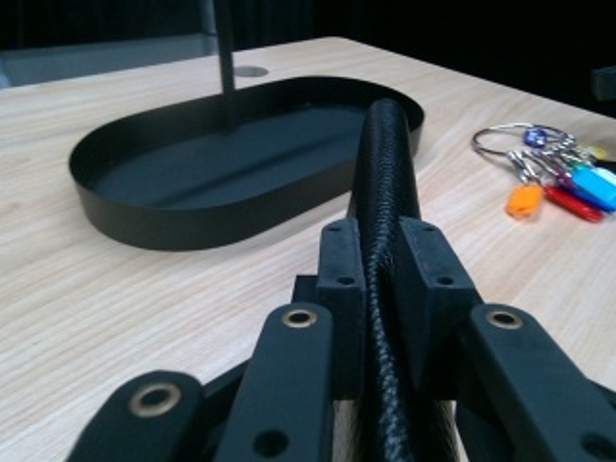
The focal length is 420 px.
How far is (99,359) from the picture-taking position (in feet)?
0.63

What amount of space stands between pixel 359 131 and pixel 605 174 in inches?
8.55

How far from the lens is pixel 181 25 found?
65.77 inches

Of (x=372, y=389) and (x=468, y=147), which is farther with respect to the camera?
(x=468, y=147)

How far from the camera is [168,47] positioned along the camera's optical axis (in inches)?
62.79

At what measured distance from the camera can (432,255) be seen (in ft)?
0.28

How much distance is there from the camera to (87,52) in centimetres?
144.8

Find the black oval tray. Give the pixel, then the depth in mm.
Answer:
(168, 226), 242 mm

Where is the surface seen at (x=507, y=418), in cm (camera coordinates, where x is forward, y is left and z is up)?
(5.5, -2.7, -2.5)

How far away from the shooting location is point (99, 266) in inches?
9.51

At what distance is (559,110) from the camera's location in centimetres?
47.7

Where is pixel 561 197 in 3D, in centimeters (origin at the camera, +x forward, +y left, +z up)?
(30.3, -19.2, 2.6)

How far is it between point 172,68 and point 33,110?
181 millimetres

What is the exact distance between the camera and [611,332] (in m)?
0.21

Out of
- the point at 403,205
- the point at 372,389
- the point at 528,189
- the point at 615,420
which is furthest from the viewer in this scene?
the point at 528,189

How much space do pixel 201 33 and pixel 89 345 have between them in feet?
5.69

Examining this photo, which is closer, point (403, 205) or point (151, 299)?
point (403, 205)

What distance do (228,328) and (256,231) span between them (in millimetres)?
75
